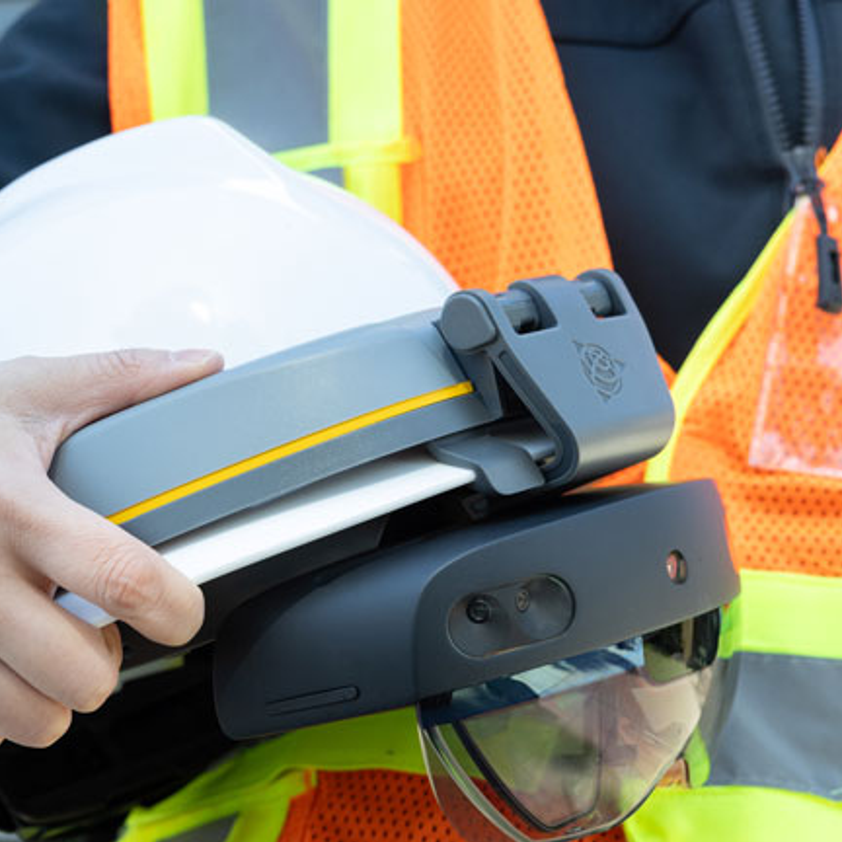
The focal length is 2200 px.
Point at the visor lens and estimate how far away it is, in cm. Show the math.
Pixel: (568, 737)
Edge pixels: (439, 800), (712, 667)
Span in the image = √((712 − 439)² + (800 − 667)²) = 304 px
Real span ≈ 9.8 cm
Depth = focal length × real span ÷ span in the image = 2200 × 9.8 ÷ 304 = 70.9 cm
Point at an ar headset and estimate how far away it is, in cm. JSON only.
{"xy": [396, 568], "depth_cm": 66.3}
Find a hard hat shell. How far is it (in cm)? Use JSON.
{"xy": [137, 287], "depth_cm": 74.0}
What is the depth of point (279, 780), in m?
0.780
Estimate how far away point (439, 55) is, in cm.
82.9
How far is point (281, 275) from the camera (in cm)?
74.3
